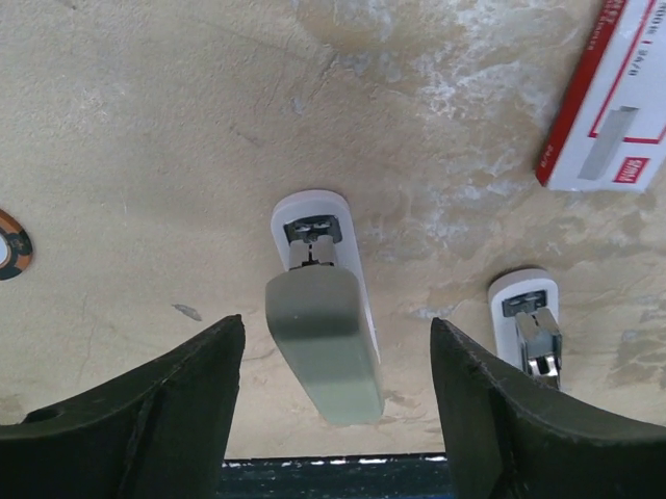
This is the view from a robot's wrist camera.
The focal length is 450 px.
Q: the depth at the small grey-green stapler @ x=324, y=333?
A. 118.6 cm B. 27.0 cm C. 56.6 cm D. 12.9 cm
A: D.
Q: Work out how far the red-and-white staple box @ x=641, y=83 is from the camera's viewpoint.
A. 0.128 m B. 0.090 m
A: A.
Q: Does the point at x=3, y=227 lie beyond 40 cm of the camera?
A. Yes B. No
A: B.
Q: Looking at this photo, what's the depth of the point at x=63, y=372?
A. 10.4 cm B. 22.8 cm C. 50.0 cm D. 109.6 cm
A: B.
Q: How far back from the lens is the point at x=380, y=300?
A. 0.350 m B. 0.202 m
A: B.
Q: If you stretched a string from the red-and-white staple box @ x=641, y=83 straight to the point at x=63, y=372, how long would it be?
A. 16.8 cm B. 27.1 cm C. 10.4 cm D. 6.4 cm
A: B.
